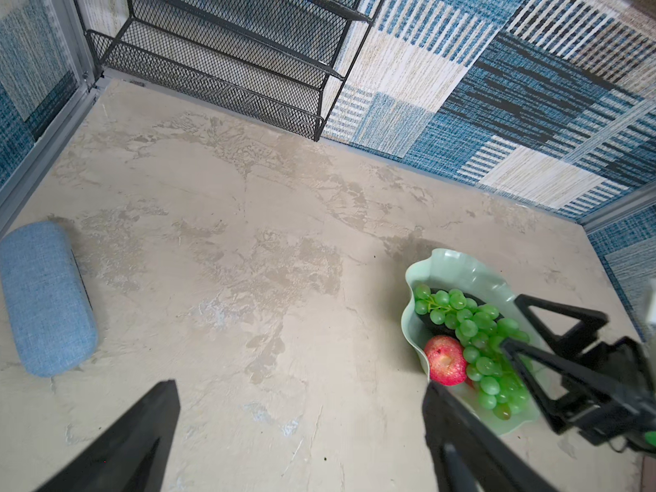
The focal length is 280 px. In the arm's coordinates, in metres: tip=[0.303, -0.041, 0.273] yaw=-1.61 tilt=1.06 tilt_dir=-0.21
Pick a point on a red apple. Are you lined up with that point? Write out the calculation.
Red apple: at (442, 350)
Spot straight below the gripper: (227, 423)
Error right in the picture ≈ 0.266 m
Error up in the picture ≈ 0.075 m
Picture right, in the arm's axes = (cos(yaw), sin(yaw)) = (cos(-1.61), sin(-1.61)) = (-0.039, -0.999)
Picture up, in the arm's axes = (-sin(yaw), cos(yaw)) = (0.999, -0.039)
Move = error right * picture right + error up * picture up = 0.266 * (-0.039, -0.999) + 0.075 * (0.999, -0.039) = (0.065, -0.269) m
Goal = tip + move = (0.303, -0.041) + (0.065, -0.269) = (0.368, -0.310) m
Length of the move = sqrt(0.065^2 + (-0.269)^2) = 0.277 m
Lined up (within 0.02 m)? 0.277 >= 0.02, so no
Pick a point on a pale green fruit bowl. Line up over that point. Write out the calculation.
Pale green fruit bowl: at (450, 269)
Spot straight below the gripper: (227, 423)
Error right in the picture ≈ 0.320 m
Error up in the picture ≈ 0.194 m
Picture right, in the arm's axes = (cos(yaw), sin(yaw)) = (cos(-1.61), sin(-1.61)) = (-0.039, -0.999)
Picture up, in the arm's axes = (-sin(yaw), cos(yaw)) = (0.999, -0.039)
Move = error right * picture right + error up * picture up = 0.320 * (-0.039, -0.999) + 0.194 * (0.999, -0.039) = (0.181, -0.327) m
Goal = tip + move = (0.303, -0.041) + (0.181, -0.327) = (0.484, -0.368) m
Length of the move = sqrt(0.181^2 + (-0.327)^2) = 0.374 m
Lined up to begin with (within 0.02 m)? 0.374 >= 0.02, so no
